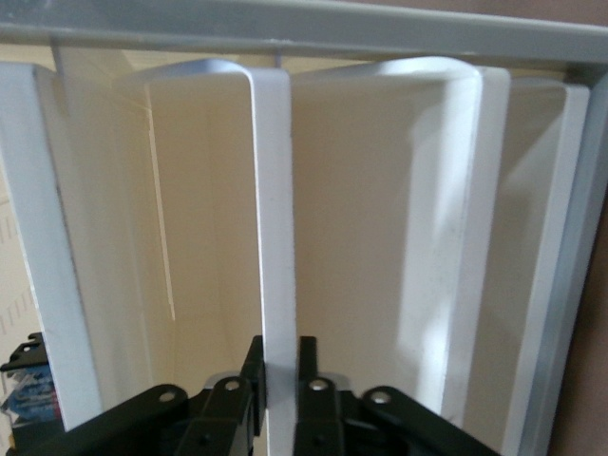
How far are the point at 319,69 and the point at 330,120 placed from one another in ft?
0.162

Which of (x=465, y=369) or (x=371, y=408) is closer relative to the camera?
(x=371, y=408)

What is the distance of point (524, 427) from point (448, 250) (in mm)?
135

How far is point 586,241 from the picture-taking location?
171mm

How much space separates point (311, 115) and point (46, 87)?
0.359 feet

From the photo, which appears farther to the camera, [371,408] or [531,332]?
[531,332]

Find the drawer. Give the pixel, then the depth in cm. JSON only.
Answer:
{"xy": [276, 229], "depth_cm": 11.6}

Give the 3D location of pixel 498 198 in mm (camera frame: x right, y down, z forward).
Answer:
(92, -16, 175)

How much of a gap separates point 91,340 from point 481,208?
0.448 feet

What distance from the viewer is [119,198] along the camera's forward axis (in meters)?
0.169

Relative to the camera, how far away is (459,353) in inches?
5.67

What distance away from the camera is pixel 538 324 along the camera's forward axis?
181 millimetres

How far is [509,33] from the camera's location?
0.417 feet

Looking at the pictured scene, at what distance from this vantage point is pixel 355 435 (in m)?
0.108

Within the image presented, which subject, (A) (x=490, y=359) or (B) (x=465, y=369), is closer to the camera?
(B) (x=465, y=369)

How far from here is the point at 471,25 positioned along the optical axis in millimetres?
121

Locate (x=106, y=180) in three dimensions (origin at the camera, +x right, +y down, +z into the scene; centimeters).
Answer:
(-8.1, -2.1, 14.8)

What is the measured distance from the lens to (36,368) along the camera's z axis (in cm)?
14.1
